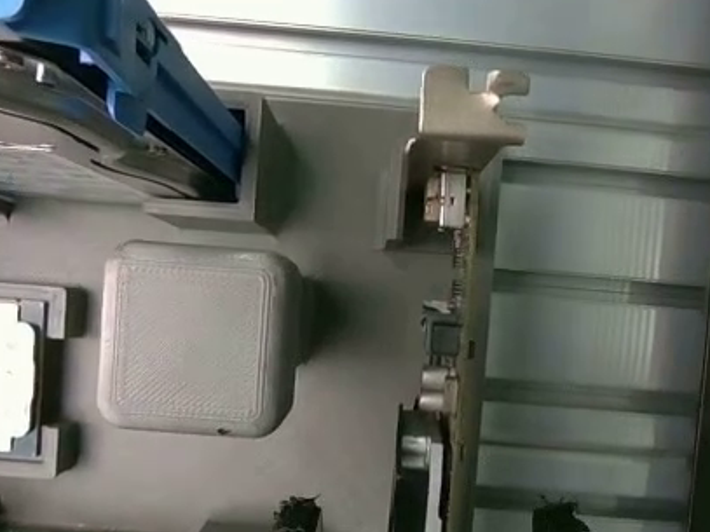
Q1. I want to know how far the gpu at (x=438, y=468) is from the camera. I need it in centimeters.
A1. 16.6cm

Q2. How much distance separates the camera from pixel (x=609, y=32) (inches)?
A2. 9.8in

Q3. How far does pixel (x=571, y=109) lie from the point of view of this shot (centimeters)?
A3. 24.9cm

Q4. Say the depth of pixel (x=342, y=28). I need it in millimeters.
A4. 253mm

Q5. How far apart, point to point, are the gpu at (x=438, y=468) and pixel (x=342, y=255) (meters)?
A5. 0.098m

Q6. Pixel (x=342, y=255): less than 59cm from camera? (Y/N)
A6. Y

